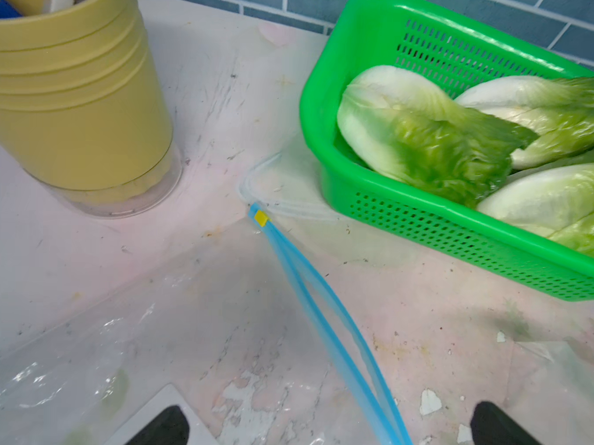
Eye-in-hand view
Q1. To get closer to the blue strip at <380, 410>, which way should the gripper slide sideways in the camera's view, right or left?
A1. right

Q2. To look directly at the green basket at <392, 29>, should a person facing the camera head-on turn left or right?
A2. left

